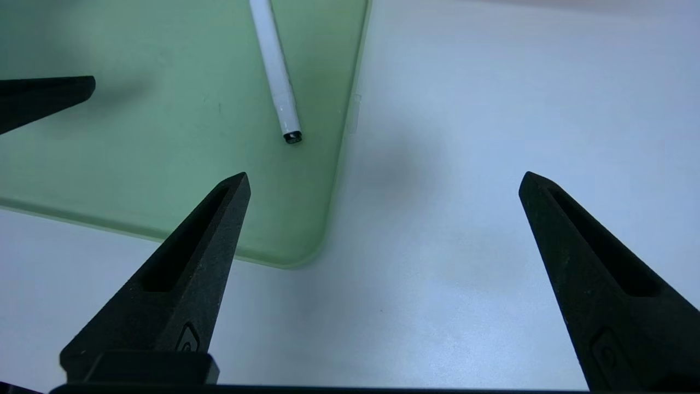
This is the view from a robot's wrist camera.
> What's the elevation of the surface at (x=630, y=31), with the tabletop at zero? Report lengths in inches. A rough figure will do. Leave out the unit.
0
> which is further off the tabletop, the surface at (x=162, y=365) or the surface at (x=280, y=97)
surface at (x=162, y=365)
